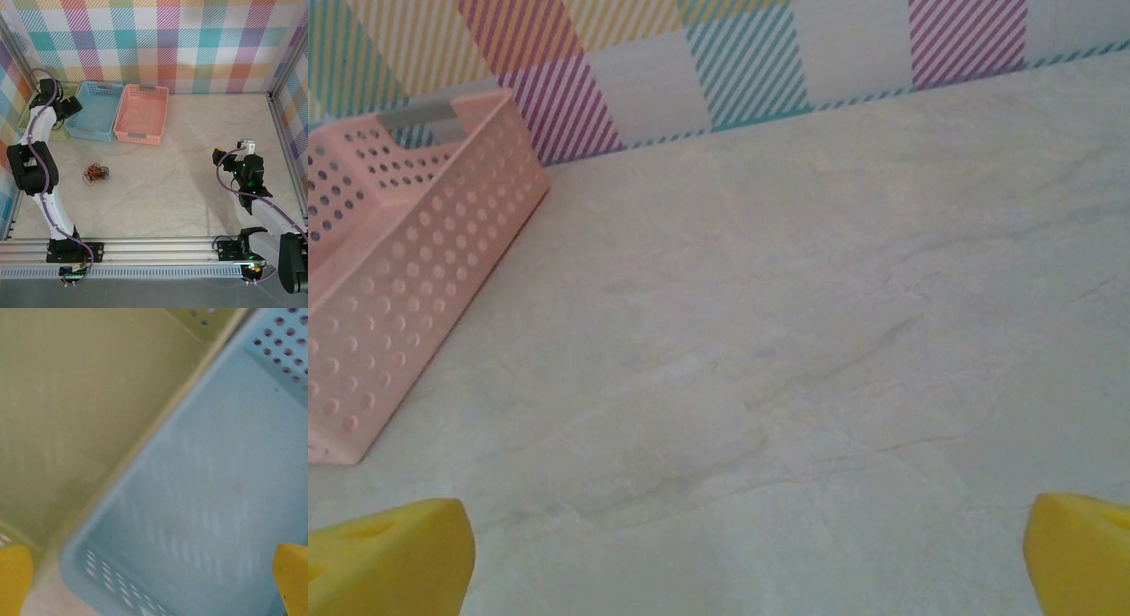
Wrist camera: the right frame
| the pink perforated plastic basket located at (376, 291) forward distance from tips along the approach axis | 22.2cm. |
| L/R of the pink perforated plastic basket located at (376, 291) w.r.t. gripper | Left. |
